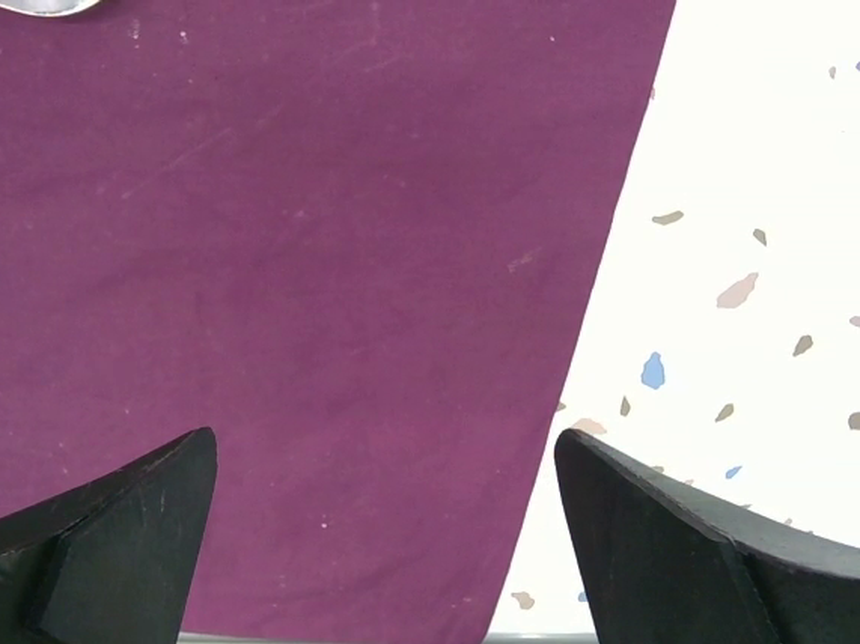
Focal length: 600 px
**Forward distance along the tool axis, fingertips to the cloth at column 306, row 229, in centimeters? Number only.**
13.5

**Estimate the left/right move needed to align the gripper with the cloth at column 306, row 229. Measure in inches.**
1.4 to the left

